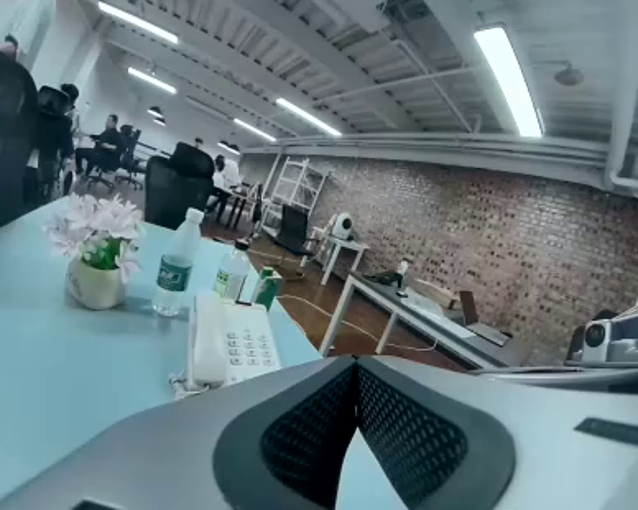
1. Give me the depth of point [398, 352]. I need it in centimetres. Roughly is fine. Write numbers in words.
Two hundred forty-two centimetres.
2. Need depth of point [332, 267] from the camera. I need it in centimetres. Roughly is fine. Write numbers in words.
Four hundred thirty-five centimetres.
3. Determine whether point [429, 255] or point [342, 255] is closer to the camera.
Point [429, 255].
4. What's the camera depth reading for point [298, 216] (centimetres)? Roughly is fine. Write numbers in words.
Three hundred twenty-six centimetres.
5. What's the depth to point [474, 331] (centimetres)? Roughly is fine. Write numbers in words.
One hundred twenty-five centimetres.
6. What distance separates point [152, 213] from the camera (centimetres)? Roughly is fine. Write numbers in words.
One hundred twenty-nine centimetres.
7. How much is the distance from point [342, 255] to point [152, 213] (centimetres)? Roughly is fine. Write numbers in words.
Three hundred thirty-one centimetres.
